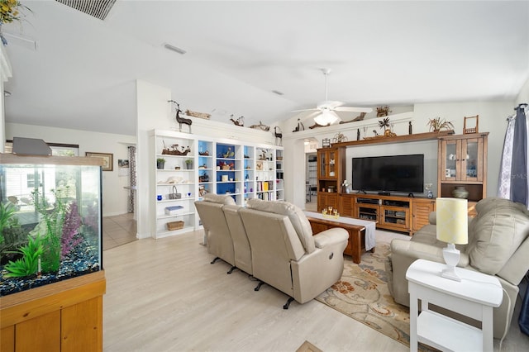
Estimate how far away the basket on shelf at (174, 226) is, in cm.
474.0
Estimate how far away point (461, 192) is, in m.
4.207
